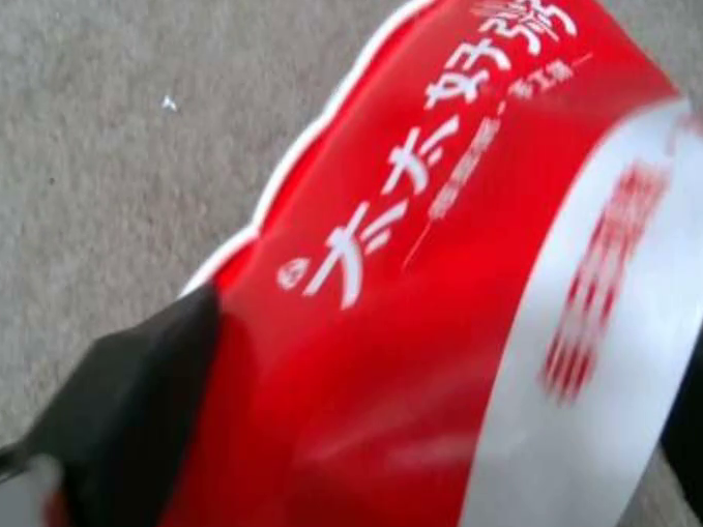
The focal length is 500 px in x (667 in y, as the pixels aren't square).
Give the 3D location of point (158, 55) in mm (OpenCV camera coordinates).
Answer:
(-65, -53, 176)

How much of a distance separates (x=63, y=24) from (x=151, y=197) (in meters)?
0.06

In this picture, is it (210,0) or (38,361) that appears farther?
(210,0)

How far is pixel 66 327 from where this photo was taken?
14.0 cm

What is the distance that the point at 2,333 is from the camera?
13.6cm

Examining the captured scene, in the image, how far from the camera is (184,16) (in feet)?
0.60

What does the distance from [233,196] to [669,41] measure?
212 mm

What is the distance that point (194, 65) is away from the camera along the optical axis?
6.98 inches

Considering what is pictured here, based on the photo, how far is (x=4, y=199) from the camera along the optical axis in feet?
0.49

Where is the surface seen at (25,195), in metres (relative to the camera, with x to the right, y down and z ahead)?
(-0.095, -0.015, 0.150)

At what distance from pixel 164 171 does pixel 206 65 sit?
0.115 ft

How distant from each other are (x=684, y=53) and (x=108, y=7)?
0.819ft

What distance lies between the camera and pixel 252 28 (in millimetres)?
187

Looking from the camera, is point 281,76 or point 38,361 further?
point 281,76

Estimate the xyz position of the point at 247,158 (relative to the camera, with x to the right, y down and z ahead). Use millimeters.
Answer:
(-34, -26, 169)

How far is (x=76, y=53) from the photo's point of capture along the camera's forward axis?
170mm

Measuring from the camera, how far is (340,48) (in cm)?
19.3

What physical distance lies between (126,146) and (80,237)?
0.088 ft

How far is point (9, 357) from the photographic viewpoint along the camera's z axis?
0.14 metres

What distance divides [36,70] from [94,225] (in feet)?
0.15
